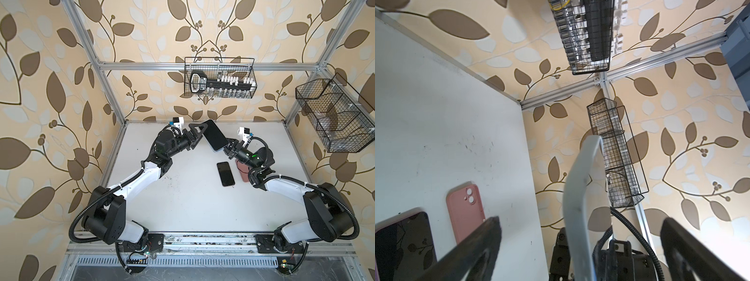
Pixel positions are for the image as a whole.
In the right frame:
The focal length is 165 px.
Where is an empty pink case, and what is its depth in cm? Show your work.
Position in the image: (465, 213)
Opposite edges: (449, 215), (483, 207)
Apparent size = sqrt((483 - 449)^2 + (215 - 207)^2) = 35 px
Physical size ≈ 7.7 cm
Distance from the camera = focal length * physical size / apparent size = 165 * 7.7 / 35 = 36.3 cm
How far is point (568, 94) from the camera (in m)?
0.81
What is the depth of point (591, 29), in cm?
28.4
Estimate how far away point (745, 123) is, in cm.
66.1
